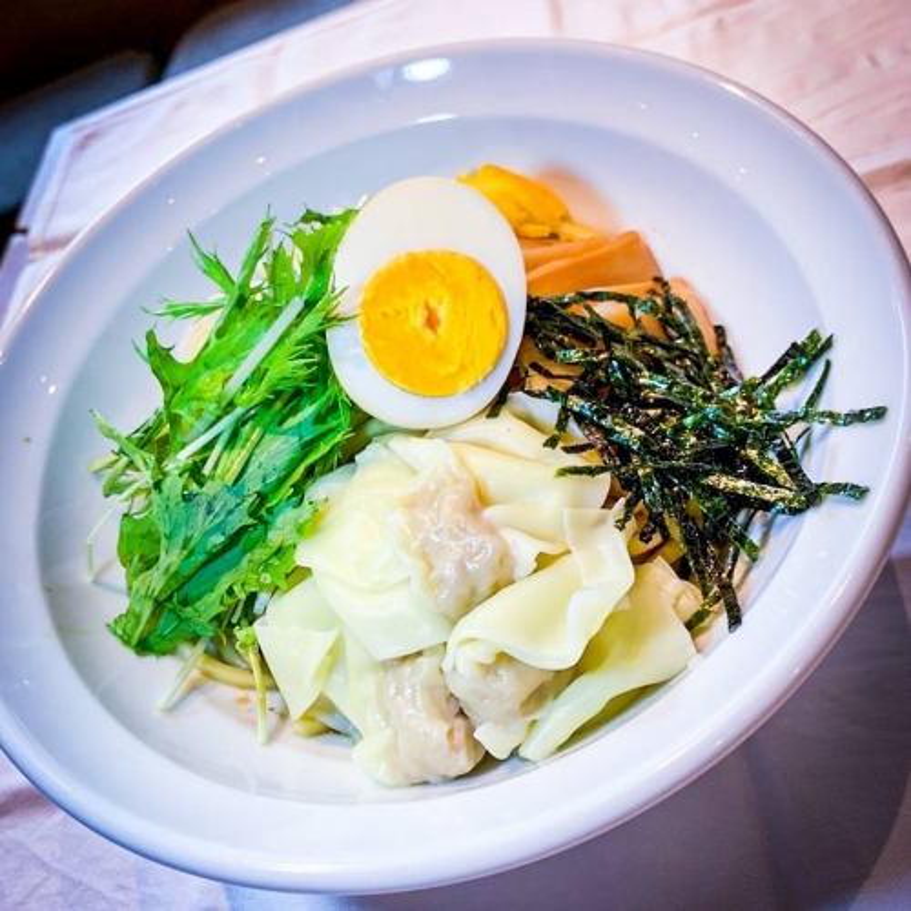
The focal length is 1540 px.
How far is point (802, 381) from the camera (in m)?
0.308
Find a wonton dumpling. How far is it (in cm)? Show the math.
Pixel: (536, 631)
Endpoints: (472, 720), (614, 512)
Size in the image = sqrt((614 - 472)^2 + (720 - 512)^2) = 252 px
Real size: about 4.9 cm
Depth = focal length * real size / size in the image = 1540 * 4.9 / 252 = 29.9 cm
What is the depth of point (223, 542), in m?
0.326
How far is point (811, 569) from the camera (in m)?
0.271
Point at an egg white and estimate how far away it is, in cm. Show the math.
Pixel: (409, 234)
Endpoints: (399, 425), (443, 177)
Size in the image = sqrt((443 - 399)^2 + (425 - 177)^2) = 252 px
Real size: about 5.7 cm
Depth = focal length * real size / size in the image = 1540 * 5.7 / 252 = 34.8 cm
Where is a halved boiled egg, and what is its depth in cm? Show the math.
Pixel: (427, 303)
Endpoints: (414, 427), (441, 177)
Size in the image = sqrt((441 - 414)^2 + (427 - 177)^2) = 251 px
Real size: about 5.6 cm
Depth = focal length * real size / size in the image = 1540 * 5.6 / 251 = 34.4 cm
